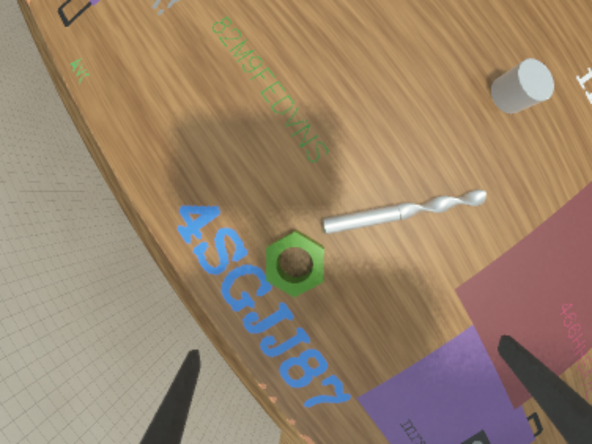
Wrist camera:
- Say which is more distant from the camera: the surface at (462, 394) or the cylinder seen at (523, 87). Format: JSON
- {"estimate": "surface at (462, 394)"}
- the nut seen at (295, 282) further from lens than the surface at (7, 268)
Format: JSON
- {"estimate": false}
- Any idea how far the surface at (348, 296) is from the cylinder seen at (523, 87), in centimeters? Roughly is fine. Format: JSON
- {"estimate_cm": 13}
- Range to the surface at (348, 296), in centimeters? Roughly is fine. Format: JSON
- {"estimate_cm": 17}
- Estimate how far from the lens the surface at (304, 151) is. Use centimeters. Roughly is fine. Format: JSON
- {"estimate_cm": 17}
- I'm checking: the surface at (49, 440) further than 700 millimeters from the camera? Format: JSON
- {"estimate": false}
